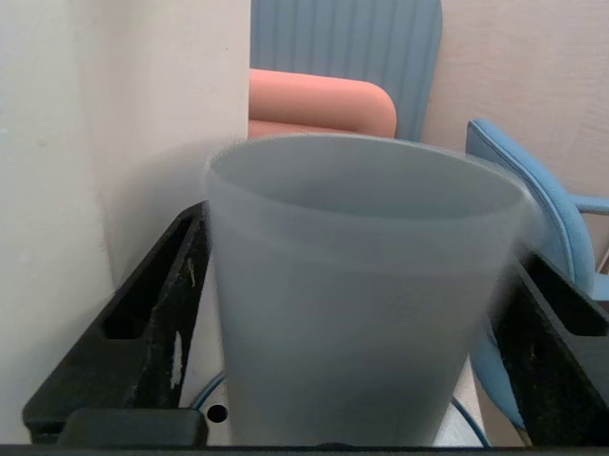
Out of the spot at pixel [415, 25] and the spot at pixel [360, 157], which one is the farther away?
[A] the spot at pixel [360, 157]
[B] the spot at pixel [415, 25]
B

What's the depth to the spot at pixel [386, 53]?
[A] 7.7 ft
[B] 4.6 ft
B

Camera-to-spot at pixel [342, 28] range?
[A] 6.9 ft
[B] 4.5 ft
B

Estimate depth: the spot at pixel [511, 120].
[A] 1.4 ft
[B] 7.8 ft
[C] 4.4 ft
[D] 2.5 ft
C

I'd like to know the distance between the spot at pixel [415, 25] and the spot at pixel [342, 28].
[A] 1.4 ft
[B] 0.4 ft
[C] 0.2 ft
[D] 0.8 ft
D

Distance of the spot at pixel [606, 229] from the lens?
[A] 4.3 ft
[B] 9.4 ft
A

